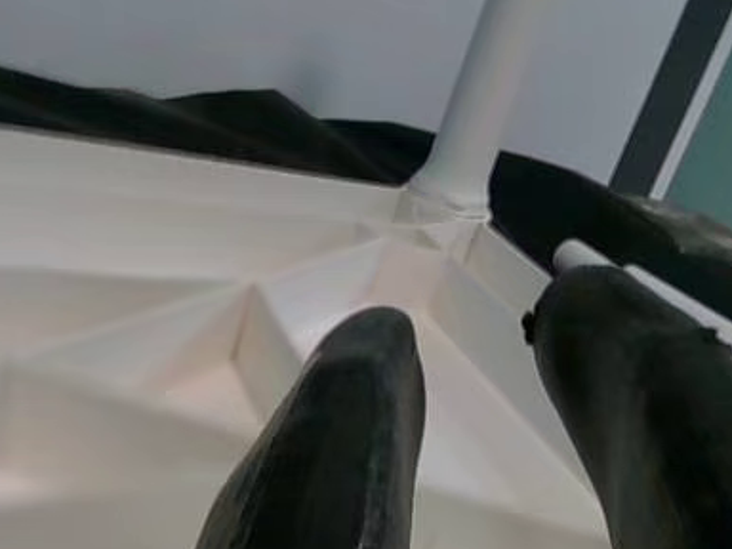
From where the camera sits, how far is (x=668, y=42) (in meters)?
0.816

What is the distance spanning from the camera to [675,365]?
0.071 metres

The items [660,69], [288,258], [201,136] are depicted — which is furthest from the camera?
[660,69]

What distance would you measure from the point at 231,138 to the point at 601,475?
0.438m

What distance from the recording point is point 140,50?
58.0 cm

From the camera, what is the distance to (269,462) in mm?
69

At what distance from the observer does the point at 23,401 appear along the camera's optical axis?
0.194 metres

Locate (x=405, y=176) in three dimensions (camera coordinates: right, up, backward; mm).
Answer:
(28, 70, -552)

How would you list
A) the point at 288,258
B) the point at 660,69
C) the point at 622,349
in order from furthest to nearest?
the point at 660,69 > the point at 288,258 > the point at 622,349

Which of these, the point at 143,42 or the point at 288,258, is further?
the point at 143,42

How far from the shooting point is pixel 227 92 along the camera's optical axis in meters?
0.581

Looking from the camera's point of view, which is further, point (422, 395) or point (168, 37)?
point (168, 37)

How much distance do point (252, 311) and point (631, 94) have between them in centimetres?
68.6

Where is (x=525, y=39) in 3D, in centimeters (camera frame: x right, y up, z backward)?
(8.3, 12.3, -39.7)

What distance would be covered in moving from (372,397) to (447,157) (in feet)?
1.165

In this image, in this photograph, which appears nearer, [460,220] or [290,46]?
[460,220]

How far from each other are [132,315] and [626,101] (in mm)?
725

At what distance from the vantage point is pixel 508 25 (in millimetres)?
392

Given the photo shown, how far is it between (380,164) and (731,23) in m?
0.523

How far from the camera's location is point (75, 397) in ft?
0.644

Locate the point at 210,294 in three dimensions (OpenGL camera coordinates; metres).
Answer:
(-0.052, -0.007, -0.266)

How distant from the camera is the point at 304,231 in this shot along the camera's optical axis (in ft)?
1.137
